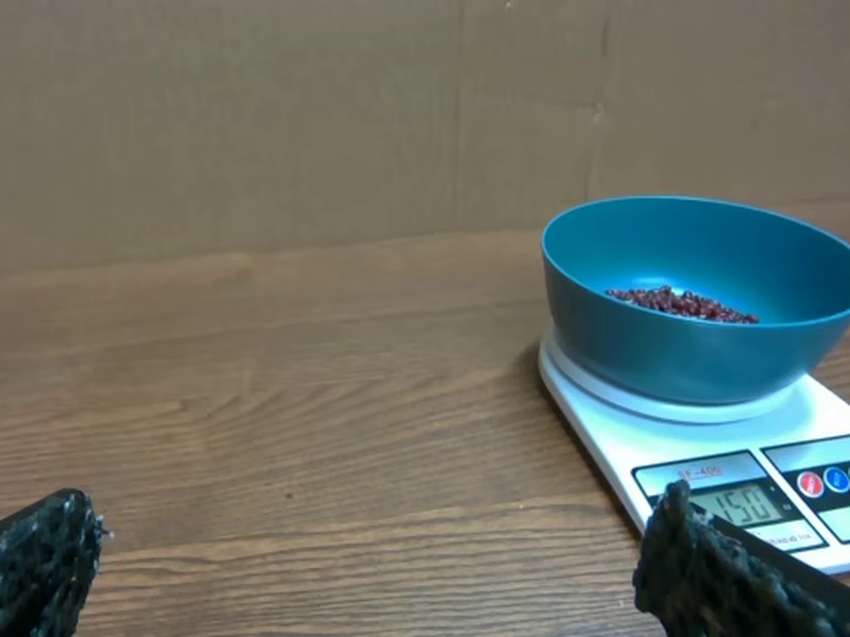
<question>Give the horizontal offset in the image from the fingertips to the scale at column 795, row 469. In m, please.</question>
<answer>Right 0.209 m.</answer>
<question>Give the horizontal offset in the image from the fingertips to the blue bowl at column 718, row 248. In m, please.</question>
<answer>Right 0.224 m.</answer>
<question>Forward distance along the tool axis, fingertips to the blue bowl? In m, please.</question>
<answer>Approximately 0.291 m.</answer>
<question>Forward distance along the tool axis, fingertips to the scale? In m, please.</question>
<answer>Approximately 0.153 m.</answer>
